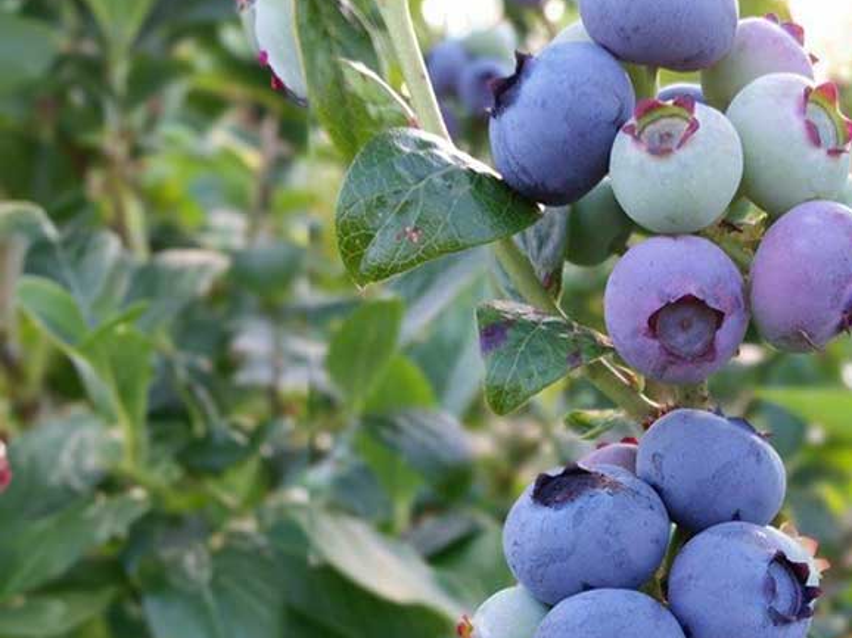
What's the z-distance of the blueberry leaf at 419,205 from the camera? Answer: 21.9 centimetres
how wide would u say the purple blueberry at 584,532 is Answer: 1.6 centimetres
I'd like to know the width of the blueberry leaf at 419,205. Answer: 1.3 centimetres
